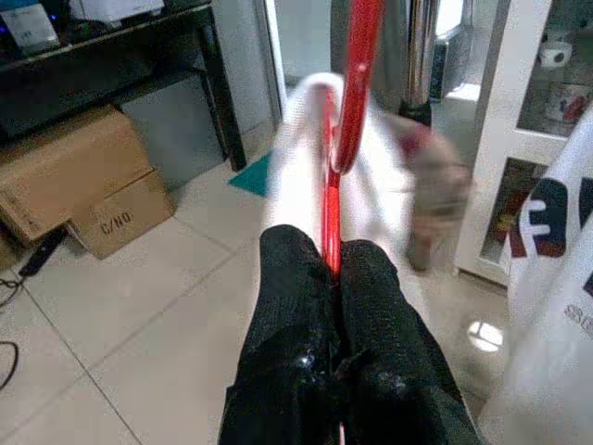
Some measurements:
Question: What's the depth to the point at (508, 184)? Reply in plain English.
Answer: Approximately 79.8 cm.

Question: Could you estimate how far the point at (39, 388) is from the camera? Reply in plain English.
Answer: 93.5 cm from the camera.

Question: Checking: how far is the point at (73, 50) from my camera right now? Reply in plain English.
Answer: Close to 108.9 cm.

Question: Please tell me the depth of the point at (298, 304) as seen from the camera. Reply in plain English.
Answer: 6.6 cm, roughly.

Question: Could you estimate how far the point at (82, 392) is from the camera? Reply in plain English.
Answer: 91.3 cm or so.

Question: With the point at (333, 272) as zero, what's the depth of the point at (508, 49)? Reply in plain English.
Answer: The point at (508, 49) is farther by 56.9 cm.

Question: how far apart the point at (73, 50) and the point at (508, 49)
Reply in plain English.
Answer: Looks like 112.5 cm.

